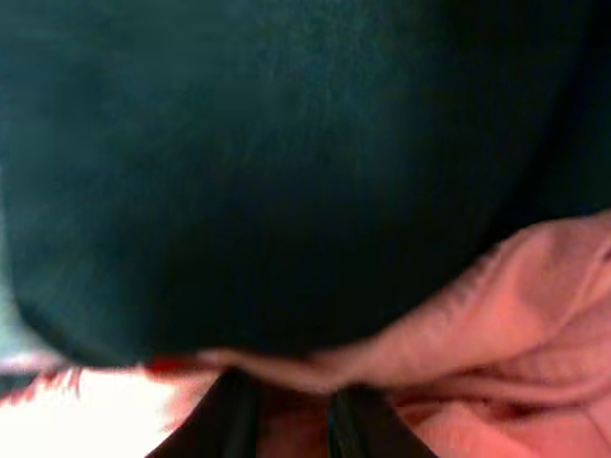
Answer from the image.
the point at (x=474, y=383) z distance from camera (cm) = 8
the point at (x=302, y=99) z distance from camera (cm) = 8
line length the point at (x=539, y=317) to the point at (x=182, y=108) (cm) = 8
